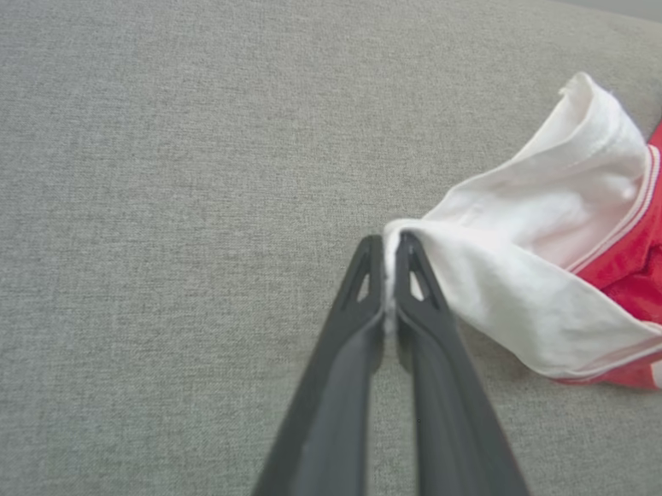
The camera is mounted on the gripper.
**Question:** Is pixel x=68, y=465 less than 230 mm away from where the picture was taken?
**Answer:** Yes.

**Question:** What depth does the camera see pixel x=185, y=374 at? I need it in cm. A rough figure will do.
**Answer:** 17

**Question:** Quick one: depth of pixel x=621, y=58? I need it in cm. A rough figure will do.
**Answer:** 34

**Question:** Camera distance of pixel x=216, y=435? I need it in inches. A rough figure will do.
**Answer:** 7

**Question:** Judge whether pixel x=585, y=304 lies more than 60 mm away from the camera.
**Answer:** Yes.

